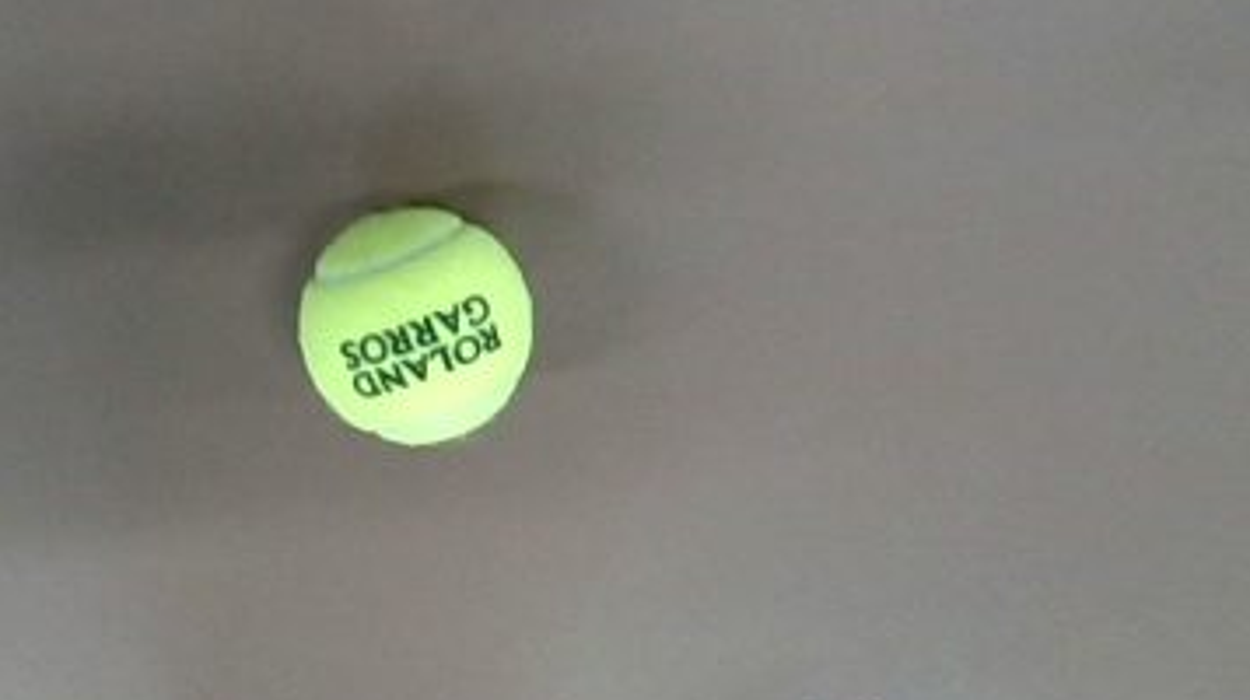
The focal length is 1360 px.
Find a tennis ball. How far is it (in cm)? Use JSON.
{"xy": [411, 306], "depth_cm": 36.3}
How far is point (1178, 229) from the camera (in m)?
0.409
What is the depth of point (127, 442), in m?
0.454
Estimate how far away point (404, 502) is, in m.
0.463
